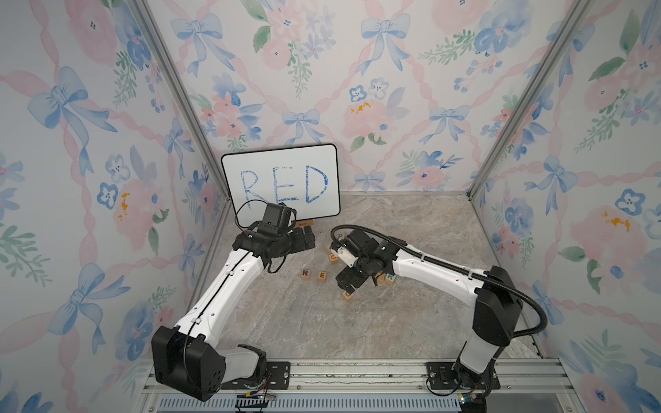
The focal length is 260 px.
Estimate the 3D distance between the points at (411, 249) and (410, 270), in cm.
4.9
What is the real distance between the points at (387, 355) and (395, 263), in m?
0.398
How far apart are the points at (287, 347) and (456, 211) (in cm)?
90.6
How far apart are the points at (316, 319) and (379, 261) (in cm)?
39.9
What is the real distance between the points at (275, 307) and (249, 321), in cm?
9.6
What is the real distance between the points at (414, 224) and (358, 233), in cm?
54.7
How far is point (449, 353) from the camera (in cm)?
80.2
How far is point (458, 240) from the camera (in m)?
1.076
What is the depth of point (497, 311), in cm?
44.7
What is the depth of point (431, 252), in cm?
103.5
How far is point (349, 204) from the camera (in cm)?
119.5
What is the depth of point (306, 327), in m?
0.851
